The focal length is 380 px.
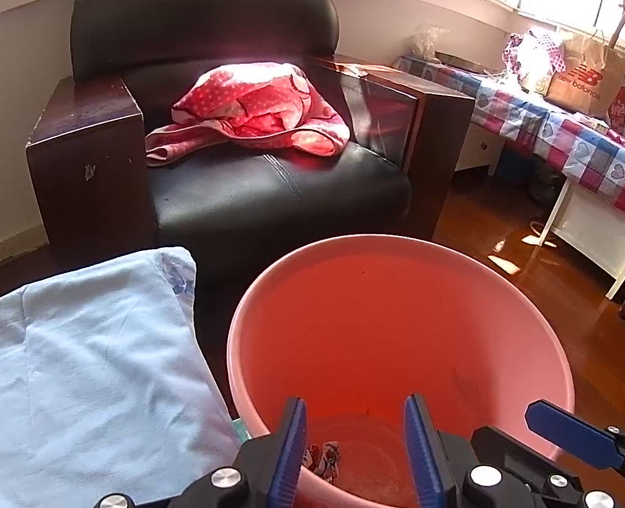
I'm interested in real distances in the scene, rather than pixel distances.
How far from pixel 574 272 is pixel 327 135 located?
111.3cm

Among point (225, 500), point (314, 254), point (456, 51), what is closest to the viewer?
point (225, 500)

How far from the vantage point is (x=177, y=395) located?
0.209 meters

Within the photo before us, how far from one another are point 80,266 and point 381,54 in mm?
1515

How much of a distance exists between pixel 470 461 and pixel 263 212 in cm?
63.4

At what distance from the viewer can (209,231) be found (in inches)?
25.16

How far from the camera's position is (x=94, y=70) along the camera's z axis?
0.789m

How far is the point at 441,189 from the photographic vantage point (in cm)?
93.6

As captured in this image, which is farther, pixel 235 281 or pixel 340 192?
pixel 340 192

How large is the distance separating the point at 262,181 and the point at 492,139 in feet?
4.672

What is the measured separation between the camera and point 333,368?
0.340 meters

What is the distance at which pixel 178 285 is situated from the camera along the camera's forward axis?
30.8cm

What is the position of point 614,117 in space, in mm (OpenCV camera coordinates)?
(1408, -739, 1337)

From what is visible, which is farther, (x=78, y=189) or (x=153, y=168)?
(x=153, y=168)

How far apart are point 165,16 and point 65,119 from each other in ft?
1.753

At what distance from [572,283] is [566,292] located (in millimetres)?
89

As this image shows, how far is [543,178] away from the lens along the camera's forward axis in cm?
172.9

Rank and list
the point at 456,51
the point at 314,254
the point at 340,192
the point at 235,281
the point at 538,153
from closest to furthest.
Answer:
1. the point at 314,254
2. the point at 235,281
3. the point at 340,192
4. the point at 538,153
5. the point at 456,51

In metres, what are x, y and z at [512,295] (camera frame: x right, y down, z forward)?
(0.155, 0.029, 0.267)

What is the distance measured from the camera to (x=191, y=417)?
198 mm

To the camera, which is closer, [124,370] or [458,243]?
[124,370]

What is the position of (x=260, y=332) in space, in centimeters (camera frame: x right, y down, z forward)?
(-3.4, 5.0, 24.2)

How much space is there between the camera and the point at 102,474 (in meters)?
0.173
